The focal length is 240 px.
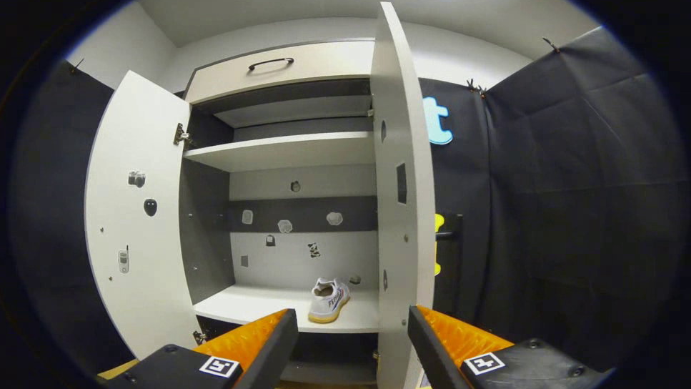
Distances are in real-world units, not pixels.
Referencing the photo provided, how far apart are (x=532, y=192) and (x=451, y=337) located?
0.97 m

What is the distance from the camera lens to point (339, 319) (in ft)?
1.44

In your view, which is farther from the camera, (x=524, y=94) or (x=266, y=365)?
(x=524, y=94)

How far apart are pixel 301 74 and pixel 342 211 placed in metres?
0.47

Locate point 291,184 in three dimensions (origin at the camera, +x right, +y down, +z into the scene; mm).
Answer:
(-177, -37, 736)

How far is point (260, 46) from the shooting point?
1053 millimetres

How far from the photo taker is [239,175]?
29.15 inches

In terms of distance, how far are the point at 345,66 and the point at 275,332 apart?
1.818 ft

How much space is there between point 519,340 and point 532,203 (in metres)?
0.70

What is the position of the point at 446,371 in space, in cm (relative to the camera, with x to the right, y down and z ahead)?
(4.0, 7.8, 5.8)

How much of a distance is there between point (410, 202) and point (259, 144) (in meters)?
0.39

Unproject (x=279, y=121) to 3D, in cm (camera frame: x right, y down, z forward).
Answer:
(-22.0, -27.8, 71.7)

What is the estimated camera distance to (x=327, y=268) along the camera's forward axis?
2.287 ft

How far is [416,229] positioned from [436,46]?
61.67 inches

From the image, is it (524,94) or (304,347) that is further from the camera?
(524,94)

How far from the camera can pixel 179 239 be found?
433mm

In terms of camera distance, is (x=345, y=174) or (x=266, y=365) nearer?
(x=266, y=365)

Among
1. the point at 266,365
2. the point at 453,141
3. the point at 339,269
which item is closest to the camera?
the point at 266,365

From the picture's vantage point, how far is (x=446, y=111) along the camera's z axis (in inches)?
40.42

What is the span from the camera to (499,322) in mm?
765

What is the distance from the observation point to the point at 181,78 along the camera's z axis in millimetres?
954

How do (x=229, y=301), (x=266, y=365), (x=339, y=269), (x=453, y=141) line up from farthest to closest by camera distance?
(x=453, y=141), (x=339, y=269), (x=229, y=301), (x=266, y=365)

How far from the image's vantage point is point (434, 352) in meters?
0.08
